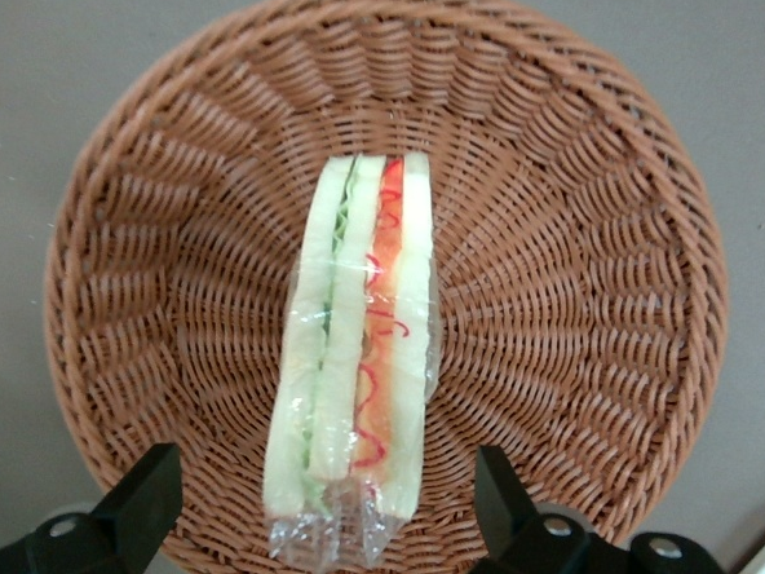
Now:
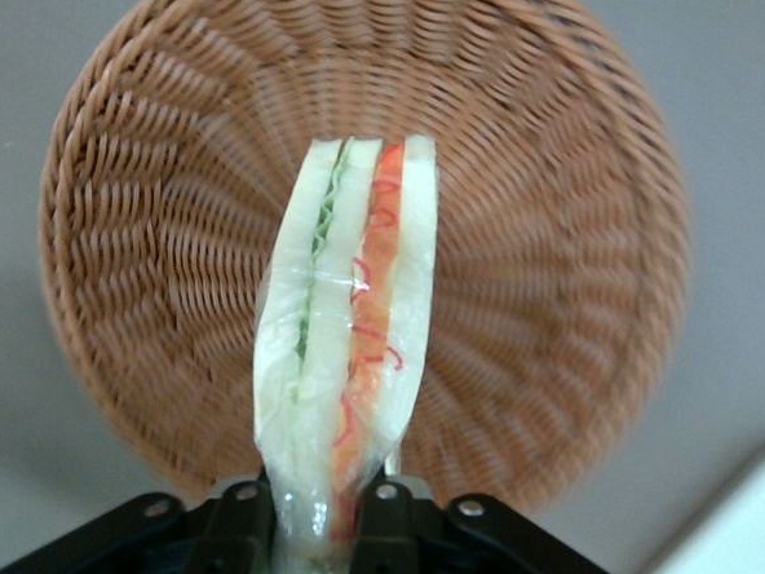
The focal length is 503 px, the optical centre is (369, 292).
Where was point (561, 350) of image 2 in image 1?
[587, 413]
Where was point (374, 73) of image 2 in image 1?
[409, 126]
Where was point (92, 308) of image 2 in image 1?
[95, 358]
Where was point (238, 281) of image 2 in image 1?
[254, 332]
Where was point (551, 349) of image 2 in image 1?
[576, 411]
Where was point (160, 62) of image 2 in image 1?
[196, 104]
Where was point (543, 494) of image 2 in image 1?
hidden
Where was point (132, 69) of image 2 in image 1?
[167, 109]
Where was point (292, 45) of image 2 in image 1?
[330, 95]
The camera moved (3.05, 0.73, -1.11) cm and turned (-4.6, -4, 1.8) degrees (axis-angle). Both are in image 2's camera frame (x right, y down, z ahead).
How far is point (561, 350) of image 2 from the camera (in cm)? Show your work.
Match in image 1: (587, 413)
Lens distortion: small
Corrected for the turn = (587, 413) rotated by (4.6, 4, -1.8) degrees = (629, 367)
Parallax in x = 629 - 561 = 68 px
Pixels from centre = 629 - 369 = 260 px
Depth = (focal length × move right - pixels from centre × move ahead) / parallax = (503 × 3.05 - 260 × (-1.11)) / 68 = (1534.15 - (-288.6)) / 68 = 1822.75 / 68 = 26.8 cm
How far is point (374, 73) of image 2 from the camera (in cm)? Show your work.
Match in image 1: (409, 126)
Lens distortion: small
Corrected for the turn = (409, 126) rotated by (4.6, 4, -1.8) degrees = (440, 77)
Parallax in x = 440 - 374 = 66 px
Pixels from centre = 440 - 369 = 71 px
Depth = (focal length × move right - pixels from centre × move ahead) / parallax = (503 × 3.05 - 71 × (-1.11)) / 66 = (1534.15 - (-78.81)) / 66 = 1612.96 / 66 = 24.4 cm
